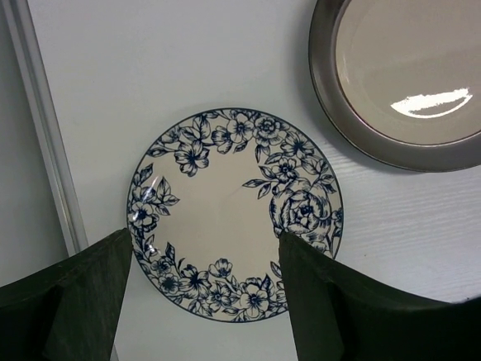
### What's the sideways correction so the jaws line up with the floral plate at x=231, y=178?
0.02 m right.

### How much distance separates the camera from the floral plate at x=231, y=178?
0.34 m.

